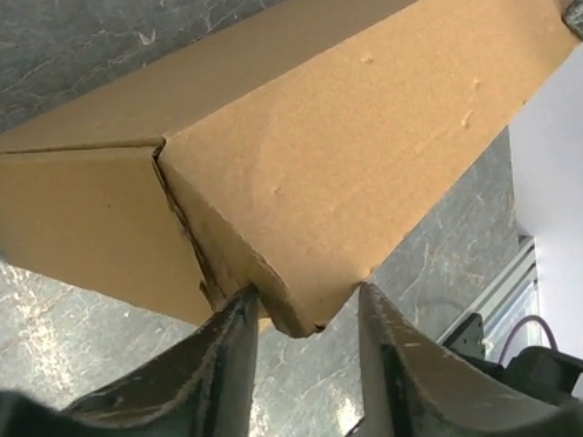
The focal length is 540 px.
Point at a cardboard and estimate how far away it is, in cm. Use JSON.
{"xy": [272, 156], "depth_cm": 14.9}
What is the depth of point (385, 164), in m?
0.174
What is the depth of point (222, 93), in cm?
16.2
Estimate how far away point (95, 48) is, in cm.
29.9
